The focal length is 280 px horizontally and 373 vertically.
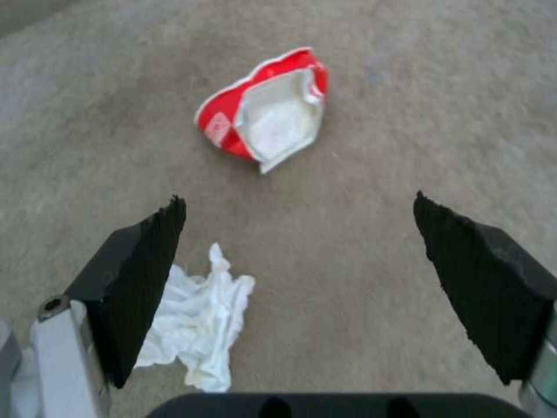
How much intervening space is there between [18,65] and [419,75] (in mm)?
553

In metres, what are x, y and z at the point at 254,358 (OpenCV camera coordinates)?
(-0.024, 0.105, 0.261)

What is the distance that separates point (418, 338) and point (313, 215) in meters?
0.133

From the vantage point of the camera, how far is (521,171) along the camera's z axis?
1.024 ft

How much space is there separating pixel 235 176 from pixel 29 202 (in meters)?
0.243

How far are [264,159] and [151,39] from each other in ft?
0.806

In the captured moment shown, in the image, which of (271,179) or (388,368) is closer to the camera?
(388,368)

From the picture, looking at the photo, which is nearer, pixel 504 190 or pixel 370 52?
pixel 504 190

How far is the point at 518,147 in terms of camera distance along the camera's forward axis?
1.058ft

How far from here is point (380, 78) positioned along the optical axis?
0.362m

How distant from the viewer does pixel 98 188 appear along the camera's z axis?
0.327m

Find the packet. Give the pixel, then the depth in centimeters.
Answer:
[263, 110], 30.1 centimeters

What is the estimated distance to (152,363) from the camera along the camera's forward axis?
256 millimetres

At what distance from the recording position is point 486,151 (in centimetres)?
32.2

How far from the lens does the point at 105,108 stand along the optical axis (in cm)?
36.7

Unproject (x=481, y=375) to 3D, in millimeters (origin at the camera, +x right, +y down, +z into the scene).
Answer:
(180, 113, 250)

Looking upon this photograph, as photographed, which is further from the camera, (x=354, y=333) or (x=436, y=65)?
(x=436, y=65)

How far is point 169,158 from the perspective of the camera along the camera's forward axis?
0.336 m
